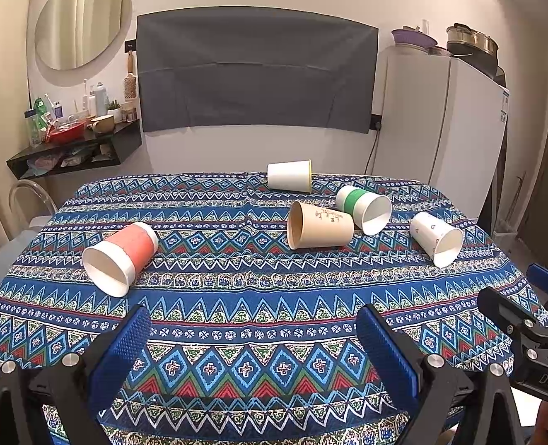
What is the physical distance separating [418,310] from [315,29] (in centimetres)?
122.6

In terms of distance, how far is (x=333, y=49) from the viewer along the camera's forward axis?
101.1 cm

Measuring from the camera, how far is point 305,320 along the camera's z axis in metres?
0.27

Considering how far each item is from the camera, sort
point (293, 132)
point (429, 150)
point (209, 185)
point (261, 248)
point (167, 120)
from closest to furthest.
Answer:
point (261, 248), point (209, 185), point (429, 150), point (167, 120), point (293, 132)

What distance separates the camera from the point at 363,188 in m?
0.60

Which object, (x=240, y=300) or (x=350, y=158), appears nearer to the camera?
(x=240, y=300)

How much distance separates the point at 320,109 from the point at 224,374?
122.9cm

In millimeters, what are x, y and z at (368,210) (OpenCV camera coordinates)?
(181, -25, 467)

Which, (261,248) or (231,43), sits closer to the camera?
(261,248)

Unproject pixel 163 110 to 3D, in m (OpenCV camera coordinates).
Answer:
(-0.511, -0.541, 1.051)

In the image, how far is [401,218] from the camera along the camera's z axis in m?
0.50

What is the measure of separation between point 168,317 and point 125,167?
1.18 meters

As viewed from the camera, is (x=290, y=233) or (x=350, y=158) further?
(x=350, y=158)

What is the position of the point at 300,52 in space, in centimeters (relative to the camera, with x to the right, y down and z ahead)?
(13.9, -79.7, 100.4)

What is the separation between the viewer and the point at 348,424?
6.47 inches

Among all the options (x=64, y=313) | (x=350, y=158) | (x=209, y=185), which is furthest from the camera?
(x=350, y=158)

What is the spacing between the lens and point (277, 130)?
3.944ft

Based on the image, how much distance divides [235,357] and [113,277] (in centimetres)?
19.0

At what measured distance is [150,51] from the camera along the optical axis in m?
0.88

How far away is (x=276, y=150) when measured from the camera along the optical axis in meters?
1.26

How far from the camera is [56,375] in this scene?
44mm

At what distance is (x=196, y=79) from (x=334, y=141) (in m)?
0.76

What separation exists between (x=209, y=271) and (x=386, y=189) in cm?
46.4
